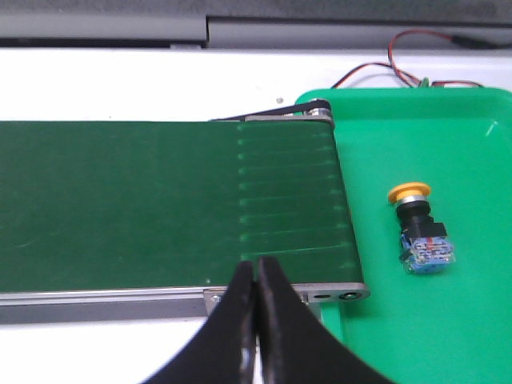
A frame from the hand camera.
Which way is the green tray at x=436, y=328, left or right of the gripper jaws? right
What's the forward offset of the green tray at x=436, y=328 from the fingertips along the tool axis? approx. 0.163 metres
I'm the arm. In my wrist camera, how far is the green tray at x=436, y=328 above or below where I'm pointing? down: 0.152 metres
